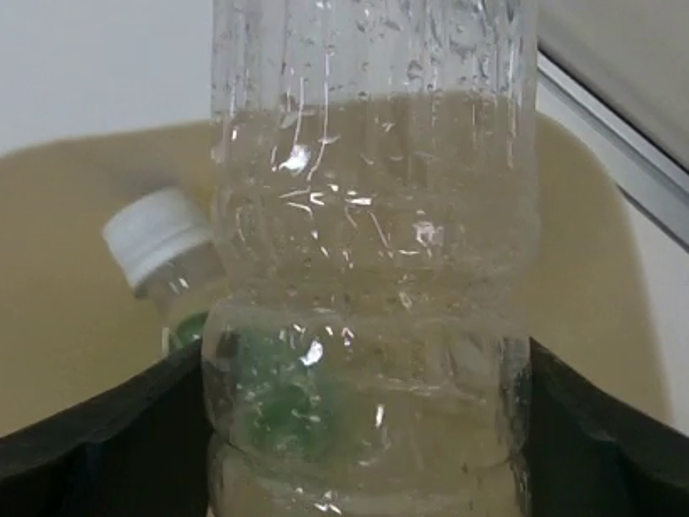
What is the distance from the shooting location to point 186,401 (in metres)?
0.119

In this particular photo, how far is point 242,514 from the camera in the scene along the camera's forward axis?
0.123 m

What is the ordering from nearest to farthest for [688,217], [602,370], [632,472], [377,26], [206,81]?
[632,472]
[377,26]
[602,370]
[688,217]
[206,81]

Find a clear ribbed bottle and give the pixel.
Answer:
(370, 284)

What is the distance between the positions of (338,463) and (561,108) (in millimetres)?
404

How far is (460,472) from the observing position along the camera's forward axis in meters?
0.122

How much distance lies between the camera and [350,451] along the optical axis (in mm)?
120

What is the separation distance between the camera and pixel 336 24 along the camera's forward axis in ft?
0.484

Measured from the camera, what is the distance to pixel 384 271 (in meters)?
0.132

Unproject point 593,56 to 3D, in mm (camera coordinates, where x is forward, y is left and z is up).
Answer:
(433, -167, 136)

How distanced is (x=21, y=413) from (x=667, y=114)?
1.280ft

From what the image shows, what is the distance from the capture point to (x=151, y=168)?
0.192 m

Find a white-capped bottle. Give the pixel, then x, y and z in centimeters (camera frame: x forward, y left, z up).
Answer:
(161,242), at (19.6, 5.3, 0.5)

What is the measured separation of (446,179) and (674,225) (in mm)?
344

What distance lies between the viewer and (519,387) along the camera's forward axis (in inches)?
5.12

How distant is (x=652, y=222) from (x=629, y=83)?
9.2 centimetres

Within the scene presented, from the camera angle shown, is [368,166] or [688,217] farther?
[688,217]

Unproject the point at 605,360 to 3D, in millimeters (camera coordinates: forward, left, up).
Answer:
(175, -71, -28)

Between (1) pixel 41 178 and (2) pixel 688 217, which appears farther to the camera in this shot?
(2) pixel 688 217
